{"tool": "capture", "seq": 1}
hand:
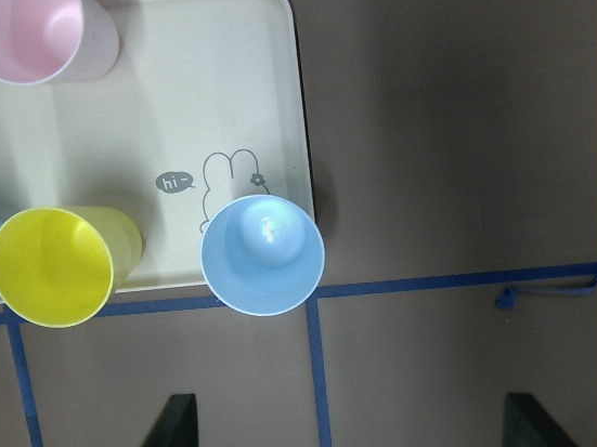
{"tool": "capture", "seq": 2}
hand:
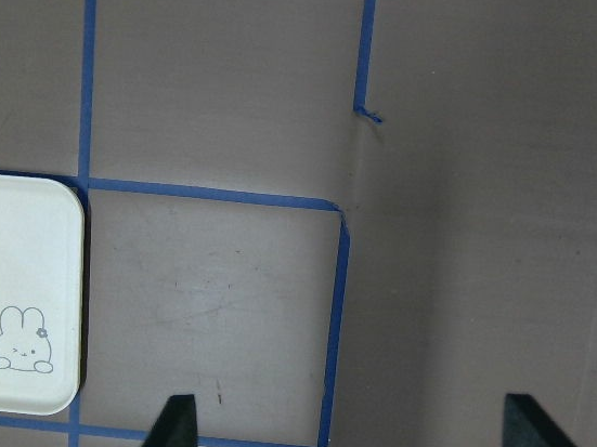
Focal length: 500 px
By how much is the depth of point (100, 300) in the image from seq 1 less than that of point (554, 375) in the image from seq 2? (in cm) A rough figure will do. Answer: 13 centimeters
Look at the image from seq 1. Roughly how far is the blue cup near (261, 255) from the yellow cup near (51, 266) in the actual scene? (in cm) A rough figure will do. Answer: roughly 15 centimeters
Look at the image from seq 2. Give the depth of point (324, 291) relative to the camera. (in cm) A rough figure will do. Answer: roughly 46 centimeters
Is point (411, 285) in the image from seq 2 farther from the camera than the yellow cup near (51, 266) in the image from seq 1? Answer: yes
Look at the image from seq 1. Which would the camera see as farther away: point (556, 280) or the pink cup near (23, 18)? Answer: point (556, 280)
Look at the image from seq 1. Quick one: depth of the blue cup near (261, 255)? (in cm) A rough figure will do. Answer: roughly 37 centimeters
